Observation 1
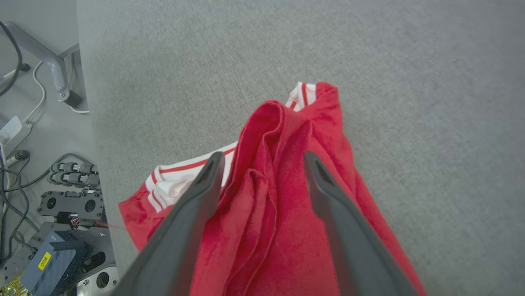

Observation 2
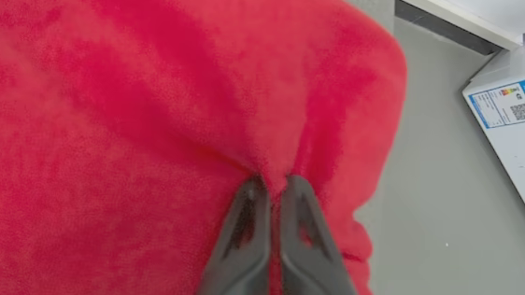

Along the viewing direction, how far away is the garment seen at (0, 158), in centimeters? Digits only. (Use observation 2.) 13.8
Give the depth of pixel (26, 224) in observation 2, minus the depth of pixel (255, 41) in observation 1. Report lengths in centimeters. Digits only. -5.9
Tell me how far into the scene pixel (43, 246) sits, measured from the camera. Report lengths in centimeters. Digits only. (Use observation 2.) 13.9
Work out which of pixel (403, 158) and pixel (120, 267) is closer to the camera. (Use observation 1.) pixel (403, 158)
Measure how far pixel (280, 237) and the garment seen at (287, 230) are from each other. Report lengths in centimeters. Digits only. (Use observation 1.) 0.7
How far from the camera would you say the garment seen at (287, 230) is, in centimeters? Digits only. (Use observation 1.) 12.2
